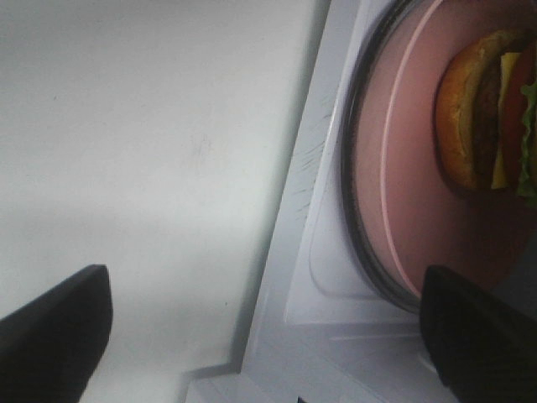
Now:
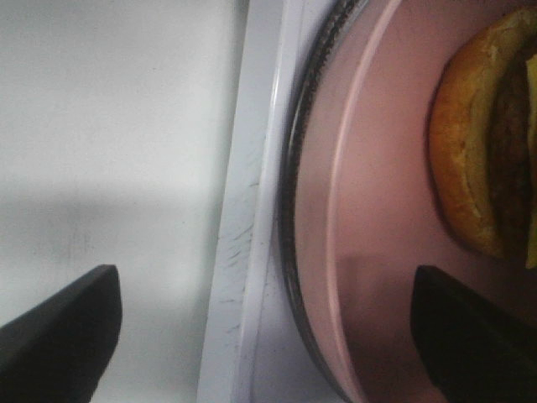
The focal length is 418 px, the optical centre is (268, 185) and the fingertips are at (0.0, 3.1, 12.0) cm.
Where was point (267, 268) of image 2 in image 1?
[328, 172]
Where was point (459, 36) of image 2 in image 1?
[461, 43]
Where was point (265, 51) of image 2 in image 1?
[342, 35]
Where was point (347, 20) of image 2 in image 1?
[395, 21]
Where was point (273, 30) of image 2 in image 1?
[349, 23]
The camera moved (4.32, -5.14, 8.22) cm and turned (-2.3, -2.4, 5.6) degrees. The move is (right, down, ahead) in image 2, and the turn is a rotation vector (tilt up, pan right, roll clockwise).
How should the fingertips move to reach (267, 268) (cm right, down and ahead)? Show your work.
In image 1: (328, 172)
Lens distortion: small
Without the rotation = (328, 172) rotated by (2.3, 2.4, -5.6) degrees = (344, 148)
Shift in y = 148 - 268 = -120 px
Pixels from centre = 148 - 185 = -37 px
Depth = (focal length * move down - pixels from centre * move ahead) / shift = (418 * (-5.14) - (-37) * 8.22) / (-120) = (-2148.52 - (-304.14)) / (-120) = -1844.38 / (-120) = 15.4 cm
Right of the camera = (x - centre x) * depth / focal length = (267 - 268) * 15.4 / 418 = 0.0 cm
Down from the camera = (y - centre y) * depth / focal length = (268 - 185) * 15.4 / 418 = 3.1 cm
Offset = (right, down, depth) - fingertips = (0.0, 3.1, 15.4) - (0.0, 3.1, 12.0) = (0.0, 0.0, 3.4) cm
Would closing now pinch that exact spot? no
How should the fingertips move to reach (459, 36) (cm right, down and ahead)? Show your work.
In image 1: (461, 43)
Lens distortion: small
Without the rotation = (461, 43) rotated by (2.3, 2.4, -5.6) degrees = (470, 1)
Shift in y = 1 - 36 = -35 px
Pixels from centre = 1 - 185 = -184 px
Depth = (focal length * move down - pixels from centre * move ahead) / shift = (418 * (-5.14) - (-184) * 8.22) / (-35) = (-2148.52 - (-1512.48)) / (-35) = -636.04 / (-35) = 18.2 cm
Right of the camera = (x - centre x) * depth / focal length = (459 - 268) * 18.2 / 418 = 8.3 cm
Down from the camera = (y - centre y) * depth / focal length = (36 - 185) * 18.2 / 418 = -6.5 cm
Offset = (right, down, depth) - fingertips = (8.3, -6.5, 18.2) - (0.0, 3.1, 12.0) = (8.3, -9.6, 6.2) cm
Would closing now pinch that exact spot? no
